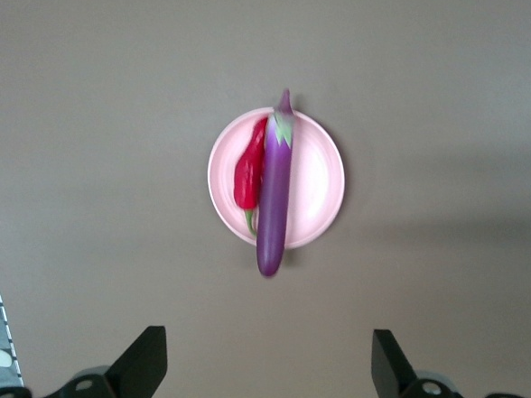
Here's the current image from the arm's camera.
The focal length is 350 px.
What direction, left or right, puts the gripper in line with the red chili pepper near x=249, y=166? left
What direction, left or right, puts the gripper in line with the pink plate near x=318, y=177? right
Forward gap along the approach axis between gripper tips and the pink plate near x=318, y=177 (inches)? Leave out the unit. 13.7
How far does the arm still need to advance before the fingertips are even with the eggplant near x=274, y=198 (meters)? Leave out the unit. 0.306
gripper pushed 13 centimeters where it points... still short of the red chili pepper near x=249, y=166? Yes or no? yes
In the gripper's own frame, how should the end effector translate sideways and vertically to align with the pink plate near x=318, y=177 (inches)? 1.9 right, then 3.5 up
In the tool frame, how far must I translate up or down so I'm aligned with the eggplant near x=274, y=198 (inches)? 2.4 up
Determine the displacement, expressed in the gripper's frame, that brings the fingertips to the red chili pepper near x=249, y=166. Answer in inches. 1.9 left, then 4.1 up, then 12.7 forward
